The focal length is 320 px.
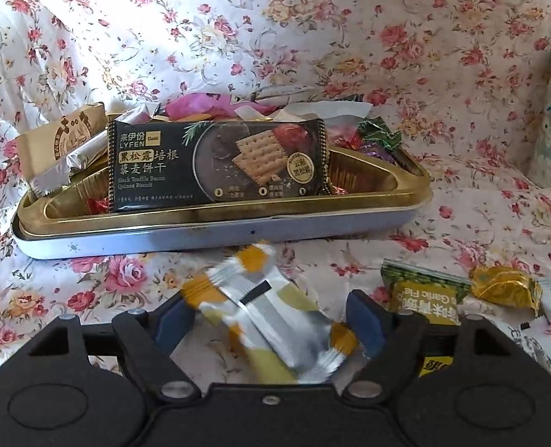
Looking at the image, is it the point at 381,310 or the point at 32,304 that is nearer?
the point at 381,310

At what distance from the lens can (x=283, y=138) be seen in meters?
0.184

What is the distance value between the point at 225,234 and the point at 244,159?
44 millimetres

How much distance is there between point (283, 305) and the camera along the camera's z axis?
0.434 ft

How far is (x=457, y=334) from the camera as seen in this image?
78 mm

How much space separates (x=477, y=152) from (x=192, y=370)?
1.334 ft

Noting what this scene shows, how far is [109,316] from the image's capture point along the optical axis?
145mm

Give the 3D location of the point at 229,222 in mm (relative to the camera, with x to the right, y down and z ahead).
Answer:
(-25, 0, 171)

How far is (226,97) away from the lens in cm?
26.5

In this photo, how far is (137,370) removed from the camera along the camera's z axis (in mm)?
64

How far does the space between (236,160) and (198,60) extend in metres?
0.199

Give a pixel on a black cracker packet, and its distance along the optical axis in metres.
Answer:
(218, 162), 0.175 metres

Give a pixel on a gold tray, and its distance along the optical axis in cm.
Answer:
[227, 222], 17.1 cm

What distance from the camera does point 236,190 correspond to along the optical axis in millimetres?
176

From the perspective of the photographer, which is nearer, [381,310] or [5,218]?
[381,310]

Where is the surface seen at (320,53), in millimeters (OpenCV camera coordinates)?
(47, -176, 294)

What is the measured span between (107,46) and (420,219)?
1.107ft

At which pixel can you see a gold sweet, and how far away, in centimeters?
(504,285), 14.7 centimeters

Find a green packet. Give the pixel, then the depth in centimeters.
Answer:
(423, 293), 13.9 centimeters

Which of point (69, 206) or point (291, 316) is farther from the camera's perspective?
point (69, 206)

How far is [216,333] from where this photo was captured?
0.145 metres
